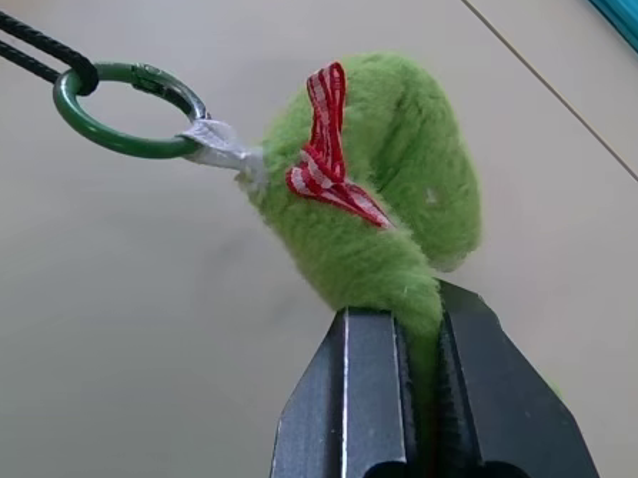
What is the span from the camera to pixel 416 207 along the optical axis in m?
0.104

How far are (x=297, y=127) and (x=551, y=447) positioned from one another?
0.064 m

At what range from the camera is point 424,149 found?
0.356 feet

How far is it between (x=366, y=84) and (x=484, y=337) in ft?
0.175

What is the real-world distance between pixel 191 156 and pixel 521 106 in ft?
0.547

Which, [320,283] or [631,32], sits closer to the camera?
[320,283]

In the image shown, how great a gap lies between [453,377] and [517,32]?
0.754 ft

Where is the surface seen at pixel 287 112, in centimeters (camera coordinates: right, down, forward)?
(-0.5, -2.2, 10.1)

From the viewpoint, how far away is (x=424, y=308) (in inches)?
2.99

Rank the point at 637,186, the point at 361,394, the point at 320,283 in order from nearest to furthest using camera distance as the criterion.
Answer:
the point at 361,394 → the point at 320,283 → the point at 637,186

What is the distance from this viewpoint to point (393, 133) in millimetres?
109

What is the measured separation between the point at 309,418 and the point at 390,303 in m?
0.021

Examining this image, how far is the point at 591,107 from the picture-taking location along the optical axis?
24.3cm

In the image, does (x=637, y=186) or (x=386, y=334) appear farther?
(x=637, y=186)

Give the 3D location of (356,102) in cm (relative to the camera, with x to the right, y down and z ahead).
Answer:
(0.7, -2.4, 10.2)

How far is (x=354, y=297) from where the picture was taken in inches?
3.22

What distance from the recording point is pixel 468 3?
0.830 feet

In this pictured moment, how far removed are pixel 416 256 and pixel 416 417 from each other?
0.024 m

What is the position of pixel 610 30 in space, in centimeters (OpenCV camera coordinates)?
(14.9, -10.7, 28.5)

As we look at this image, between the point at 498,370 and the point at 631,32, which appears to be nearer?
the point at 498,370

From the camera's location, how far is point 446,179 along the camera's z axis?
0.107m

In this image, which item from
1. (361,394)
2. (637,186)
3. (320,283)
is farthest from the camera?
(637,186)

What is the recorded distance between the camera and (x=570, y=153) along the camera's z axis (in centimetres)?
21.9
